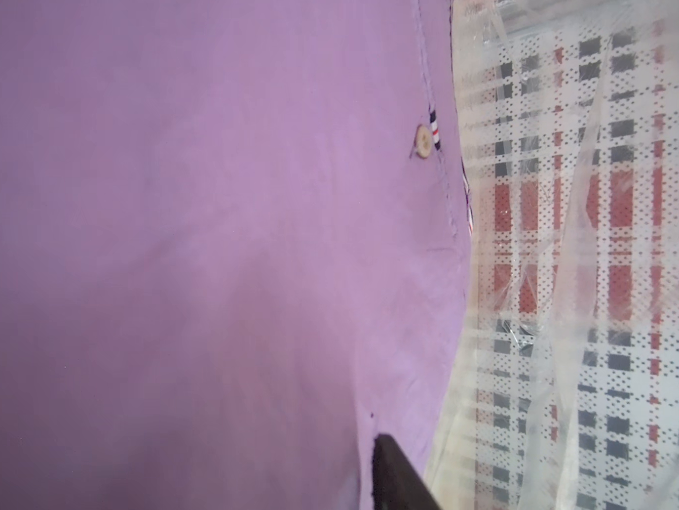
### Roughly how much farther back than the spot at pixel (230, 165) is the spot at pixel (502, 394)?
That's about 0.479 m.

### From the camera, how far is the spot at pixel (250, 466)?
I'd estimate 0.091 m.

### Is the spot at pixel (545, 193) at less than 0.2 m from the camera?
No.

